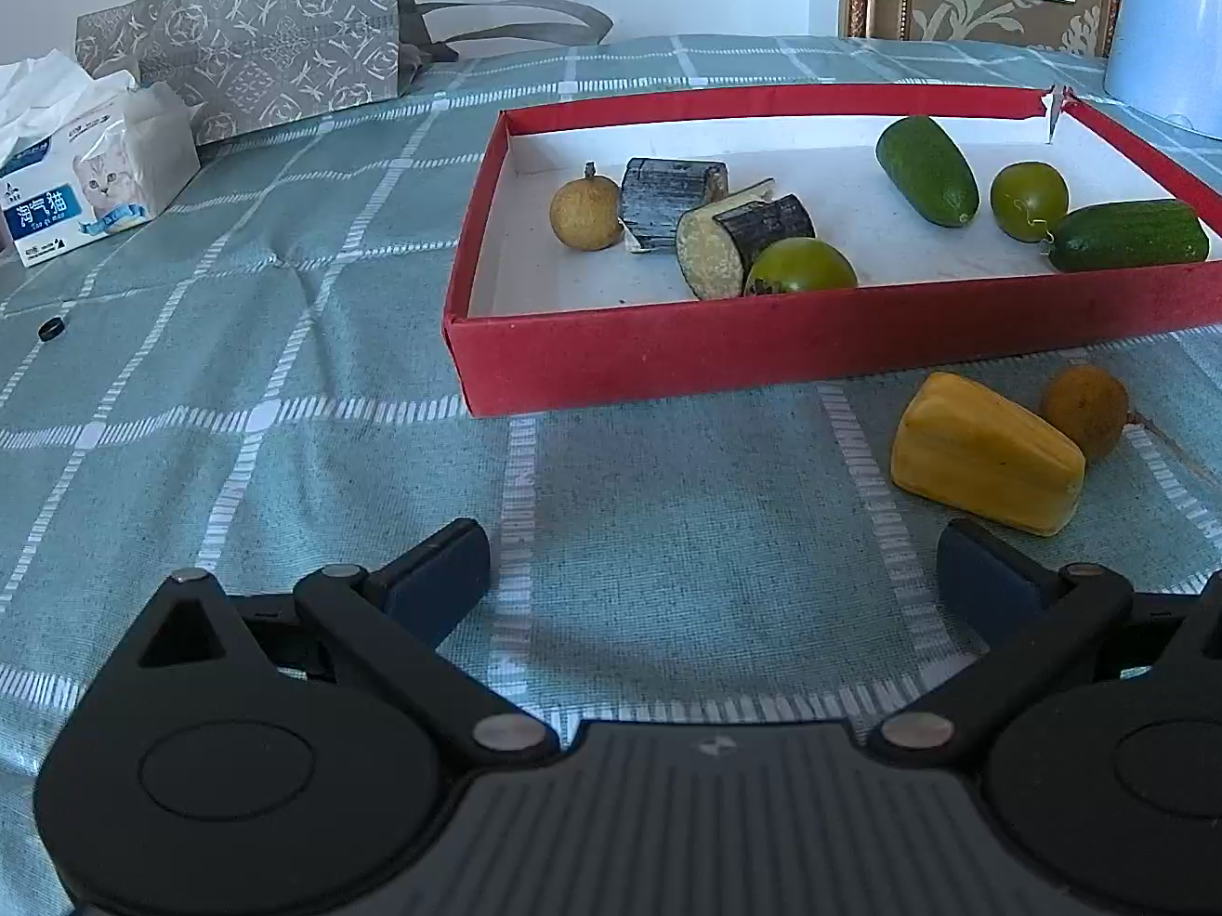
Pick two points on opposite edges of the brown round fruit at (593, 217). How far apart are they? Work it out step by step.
Actual size: about 2.9 cm
Endpoints: (562, 186), (616, 240)
Size in pixels = sqrt((616 - 562)^2 + (240 - 186)^2) = 76 px
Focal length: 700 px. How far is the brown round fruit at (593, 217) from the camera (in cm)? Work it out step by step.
Distance from the camera = focal length * actual size / size in pixels = 700 * 2.9 / 76 = 26.7 cm
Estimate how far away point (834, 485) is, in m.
0.173
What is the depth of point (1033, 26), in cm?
70.1
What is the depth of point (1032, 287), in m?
0.191
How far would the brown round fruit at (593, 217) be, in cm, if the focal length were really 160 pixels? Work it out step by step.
Distance from the camera = focal length * actual size / size in pixels = 160 * 2.9 / 76 = 6.1 cm
